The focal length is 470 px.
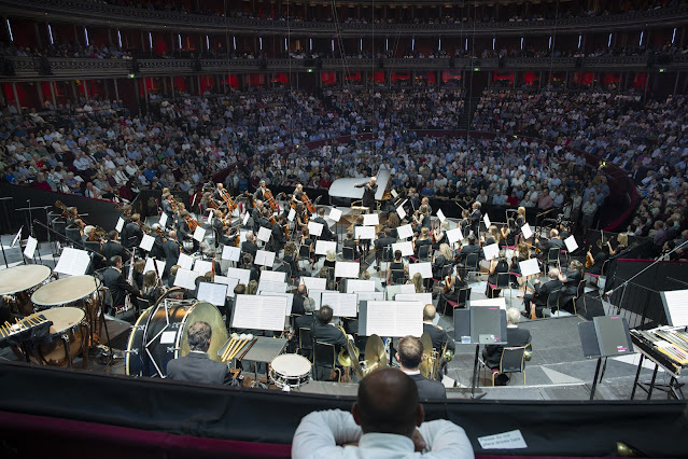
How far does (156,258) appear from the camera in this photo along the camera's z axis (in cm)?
1171

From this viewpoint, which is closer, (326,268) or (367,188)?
(326,268)

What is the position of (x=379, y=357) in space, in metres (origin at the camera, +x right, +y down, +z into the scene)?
(0.42, 1.51, 5.55)

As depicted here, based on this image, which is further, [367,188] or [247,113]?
[247,113]

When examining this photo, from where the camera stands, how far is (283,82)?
37.2 m

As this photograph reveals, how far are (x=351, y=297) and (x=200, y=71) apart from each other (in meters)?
25.7

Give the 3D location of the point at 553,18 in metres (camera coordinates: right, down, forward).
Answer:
(14.03, -14.07, 31.42)

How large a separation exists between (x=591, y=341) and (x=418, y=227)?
8267mm

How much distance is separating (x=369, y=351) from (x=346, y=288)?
9.49 feet

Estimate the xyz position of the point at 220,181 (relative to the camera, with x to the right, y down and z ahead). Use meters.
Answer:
(-5.46, -2.11, 20.75)

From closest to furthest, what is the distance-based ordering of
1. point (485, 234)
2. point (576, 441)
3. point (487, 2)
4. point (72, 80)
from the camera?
point (576, 441)
point (485, 234)
point (72, 80)
point (487, 2)

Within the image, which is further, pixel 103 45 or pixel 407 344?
pixel 103 45

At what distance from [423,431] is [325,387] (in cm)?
371

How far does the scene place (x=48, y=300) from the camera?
6.56 meters

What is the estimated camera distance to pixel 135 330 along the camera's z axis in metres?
5.67

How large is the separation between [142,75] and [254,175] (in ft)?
37.0

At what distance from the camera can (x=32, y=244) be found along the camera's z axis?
894 cm

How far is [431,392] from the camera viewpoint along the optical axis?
4.13 meters

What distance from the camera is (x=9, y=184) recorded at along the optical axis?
13.0 m

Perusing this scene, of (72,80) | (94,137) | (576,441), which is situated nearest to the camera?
(576,441)

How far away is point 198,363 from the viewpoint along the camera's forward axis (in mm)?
4414

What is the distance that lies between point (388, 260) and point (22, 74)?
58.0 feet

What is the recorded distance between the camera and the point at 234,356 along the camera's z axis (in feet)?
18.9
